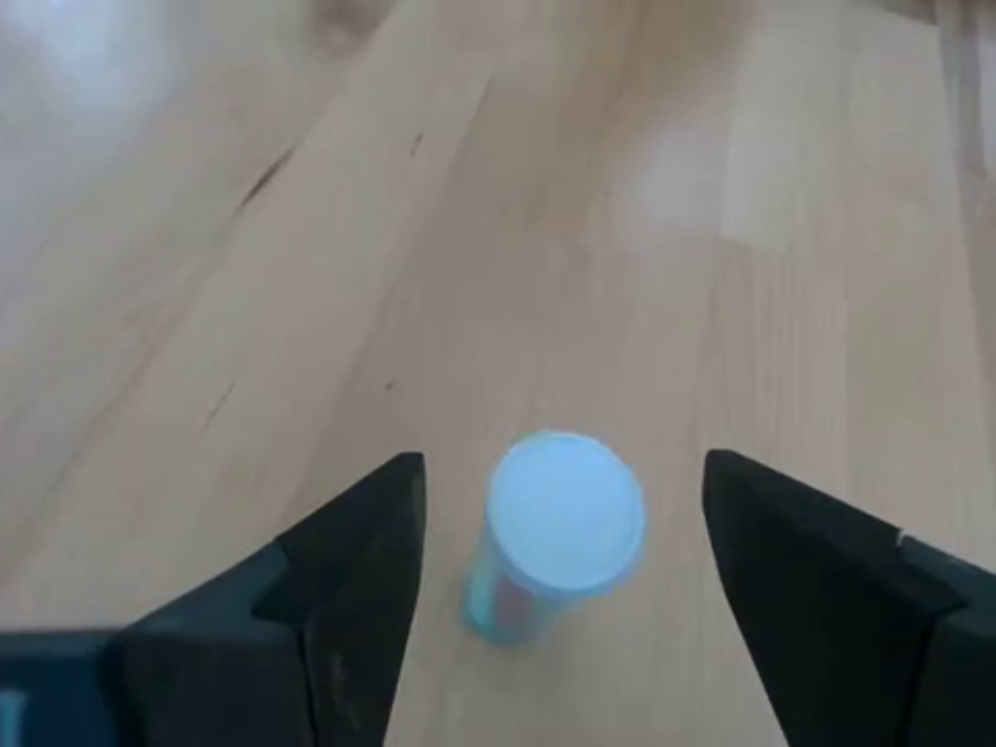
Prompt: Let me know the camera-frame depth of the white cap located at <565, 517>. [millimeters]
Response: Roughly 108 mm from the viewpoint.

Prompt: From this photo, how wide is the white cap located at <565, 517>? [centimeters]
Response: The white cap located at <565, 517>: about 2.6 cm.

